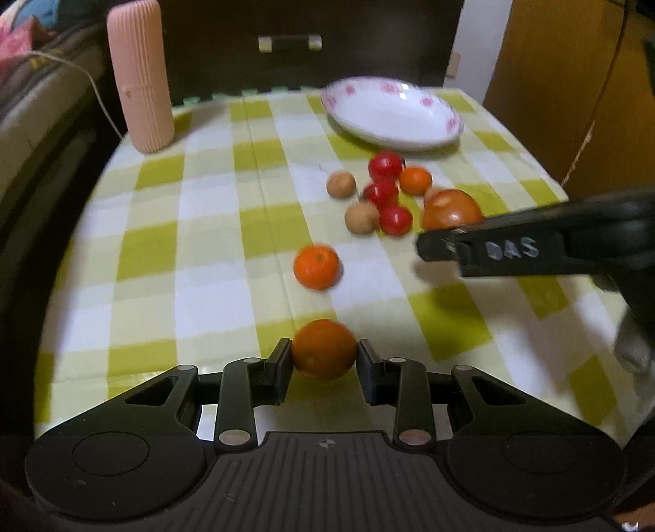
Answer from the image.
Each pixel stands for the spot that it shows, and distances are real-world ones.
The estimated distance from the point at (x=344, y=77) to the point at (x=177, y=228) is 36.6 cm.
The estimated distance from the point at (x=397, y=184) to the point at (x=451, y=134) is 10.9 cm.
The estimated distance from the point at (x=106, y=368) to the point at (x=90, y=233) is 14.4 cm.
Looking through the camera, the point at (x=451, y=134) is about 31.6 cm away.
